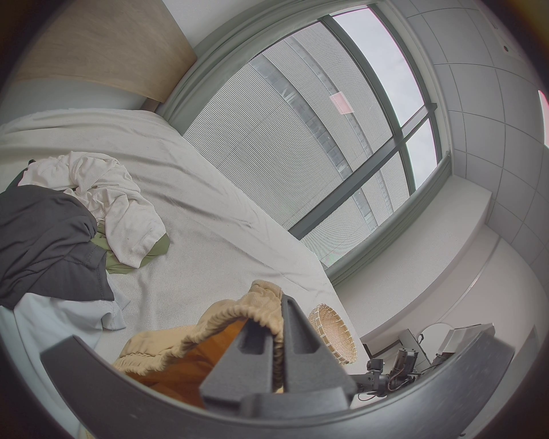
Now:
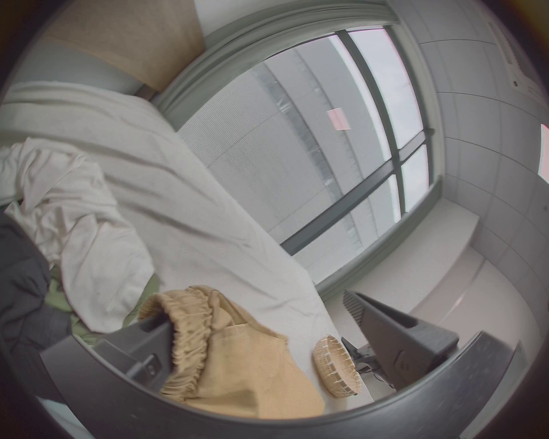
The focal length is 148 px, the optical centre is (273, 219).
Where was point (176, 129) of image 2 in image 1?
[181, 133]
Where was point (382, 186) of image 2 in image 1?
[388, 164]
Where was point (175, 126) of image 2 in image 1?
[180, 130]
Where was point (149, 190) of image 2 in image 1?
[162, 182]
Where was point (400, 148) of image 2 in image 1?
[402, 125]
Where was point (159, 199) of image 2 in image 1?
[170, 189]
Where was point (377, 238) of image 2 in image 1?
[387, 219]
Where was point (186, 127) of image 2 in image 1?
[191, 129]
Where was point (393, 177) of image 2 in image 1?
[397, 154]
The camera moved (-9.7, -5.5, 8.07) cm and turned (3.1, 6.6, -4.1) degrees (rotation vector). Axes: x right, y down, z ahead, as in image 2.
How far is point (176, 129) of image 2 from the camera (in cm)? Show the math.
In image 1: (181, 133)
Lens distortion: too large to triangulate
Depth by eye ~ 73.7 cm
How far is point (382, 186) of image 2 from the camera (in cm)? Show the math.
In image 1: (388, 164)
Lens distortion: too large to triangulate
Depth by eye ~ 131.0 cm
